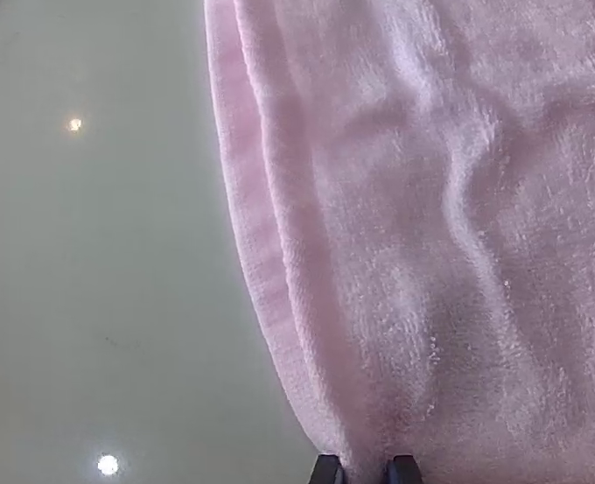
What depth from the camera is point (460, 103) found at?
0.636ft

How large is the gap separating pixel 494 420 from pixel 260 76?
125 millimetres

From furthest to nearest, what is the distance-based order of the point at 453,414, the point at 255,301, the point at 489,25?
the point at 489,25
the point at 255,301
the point at 453,414

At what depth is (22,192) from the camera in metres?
0.20

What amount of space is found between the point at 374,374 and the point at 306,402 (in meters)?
0.02

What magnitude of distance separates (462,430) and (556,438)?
0.03 meters

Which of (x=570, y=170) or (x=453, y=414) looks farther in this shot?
(x=570, y=170)

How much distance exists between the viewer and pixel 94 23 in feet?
0.76

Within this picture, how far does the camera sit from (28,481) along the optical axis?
0.548 ft

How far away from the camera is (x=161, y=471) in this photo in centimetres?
16.9

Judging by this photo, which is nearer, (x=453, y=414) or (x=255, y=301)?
(x=453, y=414)

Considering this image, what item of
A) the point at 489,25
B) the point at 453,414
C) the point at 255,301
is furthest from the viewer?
the point at 489,25

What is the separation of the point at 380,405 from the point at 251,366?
0.04 meters

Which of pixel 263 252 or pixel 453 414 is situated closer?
pixel 453 414

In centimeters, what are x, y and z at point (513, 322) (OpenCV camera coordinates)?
(5.8, 2.1, 16.7)

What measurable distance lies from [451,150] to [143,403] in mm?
115

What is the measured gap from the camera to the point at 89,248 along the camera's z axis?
19.5 centimetres

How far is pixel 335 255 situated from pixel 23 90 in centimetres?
13.3

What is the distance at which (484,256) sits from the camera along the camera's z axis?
17.5 cm

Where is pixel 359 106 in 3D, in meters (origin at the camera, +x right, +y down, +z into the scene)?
(0.018, -0.041, 0.196)

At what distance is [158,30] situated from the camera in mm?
228

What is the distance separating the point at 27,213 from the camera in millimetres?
200

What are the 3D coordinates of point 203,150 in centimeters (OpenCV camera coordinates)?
(-3.0, -2.9, 20.7)
